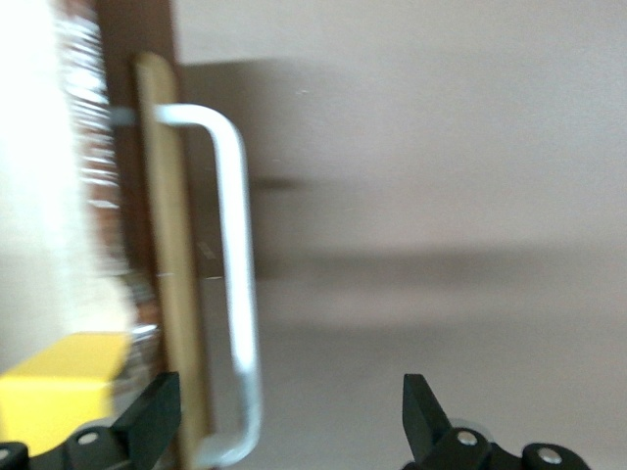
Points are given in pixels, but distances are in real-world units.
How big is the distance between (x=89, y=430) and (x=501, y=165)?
0.955ft

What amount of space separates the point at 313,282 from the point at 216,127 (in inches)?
6.91

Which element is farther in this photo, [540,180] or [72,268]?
[540,180]

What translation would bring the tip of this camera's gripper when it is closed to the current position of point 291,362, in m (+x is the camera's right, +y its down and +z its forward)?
(-0.011, 0.043, 0.158)

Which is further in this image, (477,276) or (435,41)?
(477,276)

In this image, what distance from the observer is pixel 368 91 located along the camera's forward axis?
0.915 ft

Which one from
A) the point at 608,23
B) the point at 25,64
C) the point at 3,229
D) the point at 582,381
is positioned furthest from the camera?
the point at 582,381

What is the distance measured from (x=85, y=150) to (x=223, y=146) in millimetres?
51

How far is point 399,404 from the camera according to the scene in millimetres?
325

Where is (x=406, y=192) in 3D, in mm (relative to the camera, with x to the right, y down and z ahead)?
(69, -36, 291)

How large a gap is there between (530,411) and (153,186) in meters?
0.343

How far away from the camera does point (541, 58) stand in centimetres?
26.9

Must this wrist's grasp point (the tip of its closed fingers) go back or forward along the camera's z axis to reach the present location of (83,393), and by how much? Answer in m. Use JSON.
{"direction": "back", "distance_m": 0.026}

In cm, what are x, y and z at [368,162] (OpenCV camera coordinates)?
(4.0, -5.9, 28.8)

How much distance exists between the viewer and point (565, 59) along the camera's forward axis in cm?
26.8

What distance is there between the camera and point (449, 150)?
0.931 ft

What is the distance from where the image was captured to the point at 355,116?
283 millimetres

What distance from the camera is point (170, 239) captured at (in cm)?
16.3

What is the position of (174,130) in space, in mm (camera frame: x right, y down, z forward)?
(-62, -47, 165)

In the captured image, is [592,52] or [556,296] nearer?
[592,52]

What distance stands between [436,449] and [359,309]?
0.212 meters

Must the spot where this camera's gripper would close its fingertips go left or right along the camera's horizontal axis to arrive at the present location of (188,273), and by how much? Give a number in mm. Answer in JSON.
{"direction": "left", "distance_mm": 47}

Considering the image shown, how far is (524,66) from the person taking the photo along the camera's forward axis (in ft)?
0.887

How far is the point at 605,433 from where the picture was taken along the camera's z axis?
0.321m

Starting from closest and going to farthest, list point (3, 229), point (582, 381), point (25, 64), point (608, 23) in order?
point (25, 64) → point (3, 229) → point (608, 23) → point (582, 381)

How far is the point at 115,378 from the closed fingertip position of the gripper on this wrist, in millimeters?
70

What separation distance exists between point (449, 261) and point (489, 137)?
98 millimetres
